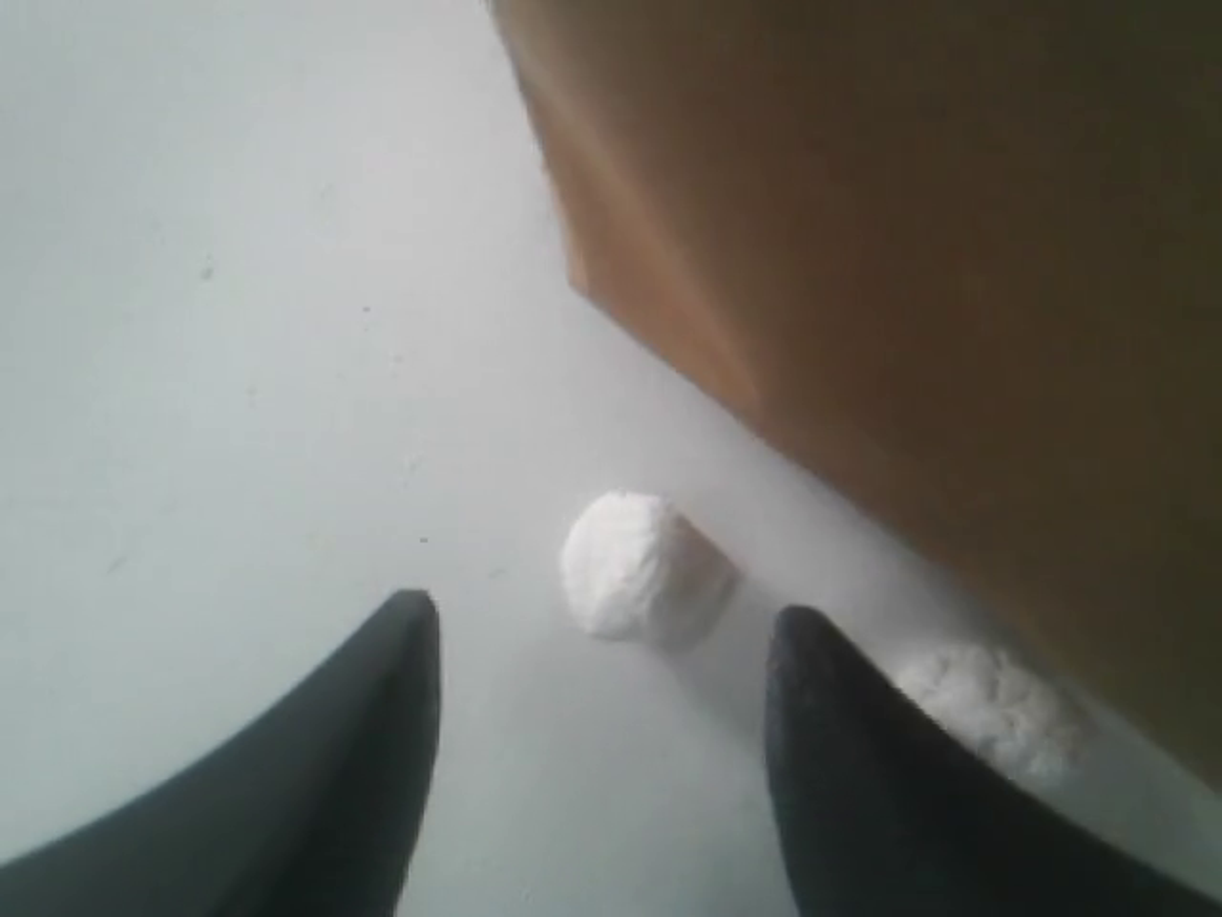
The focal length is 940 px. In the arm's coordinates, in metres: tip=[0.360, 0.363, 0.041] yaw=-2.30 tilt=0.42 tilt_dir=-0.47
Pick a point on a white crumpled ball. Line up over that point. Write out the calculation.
White crumpled ball: at (648, 564)
Spot straight below the gripper: (612, 646)
Offset right in the image ≈ 0.005 m
Offset up in the image ≈ 0.012 m
Image right, in the arm's axes = (cos(yaw), sin(yaw)) = (cos(-2.30), sin(-2.30)) = (-0.666, -0.746)
Image up, in the arm's axes = (-sin(yaw), cos(yaw)) = (0.746, -0.666)
Move = offset right · image right + offset up · image up = 0.005 · (-0.666, -0.746) + 0.012 · (0.746, -0.666) = (0.006, -0.012) m
Target = tip + move = (0.360, 0.363) + (0.006, -0.012) = (0.366, 0.351) m
Distance to move = √(0.006² + (-0.012)²) = 0.013 m
Lined up before moving (within 0.02 m)? 0.013 < 0.02, so yes
